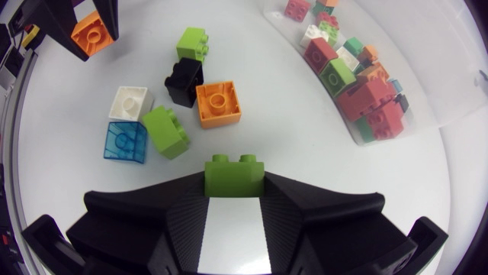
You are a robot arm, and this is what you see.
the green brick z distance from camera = 3in
